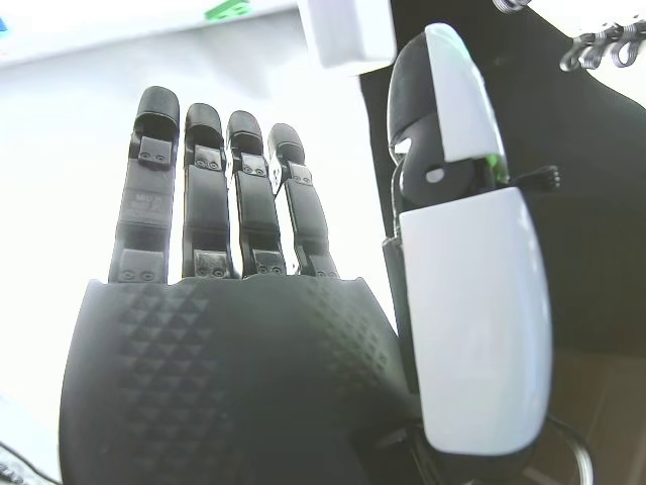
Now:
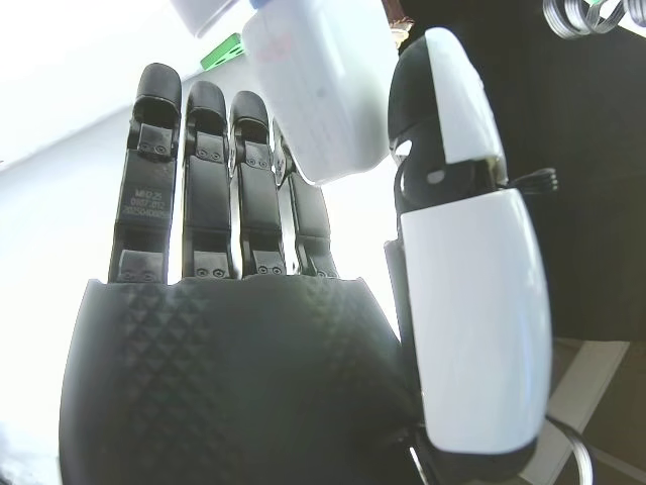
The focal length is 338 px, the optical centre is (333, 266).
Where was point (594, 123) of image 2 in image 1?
[527, 148]
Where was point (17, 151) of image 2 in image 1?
[6, 54]
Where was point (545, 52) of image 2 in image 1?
[495, 81]
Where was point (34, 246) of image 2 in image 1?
[2, 156]
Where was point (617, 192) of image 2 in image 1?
[540, 210]
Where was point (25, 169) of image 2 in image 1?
[8, 76]
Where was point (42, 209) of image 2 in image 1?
[18, 121]
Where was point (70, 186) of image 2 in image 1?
[52, 103]
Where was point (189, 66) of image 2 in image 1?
[193, 15]
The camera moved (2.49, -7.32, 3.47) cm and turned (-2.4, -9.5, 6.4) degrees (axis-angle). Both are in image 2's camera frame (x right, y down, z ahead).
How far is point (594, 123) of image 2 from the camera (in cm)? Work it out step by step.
In image 1: (527, 148)
Lens distortion: too large to triangulate
Estimated depth ~ 58.0 cm
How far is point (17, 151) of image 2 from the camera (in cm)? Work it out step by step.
In image 1: (6, 54)
Lens distortion: too large to triangulate
Estimated depth ~ 32.0 cm
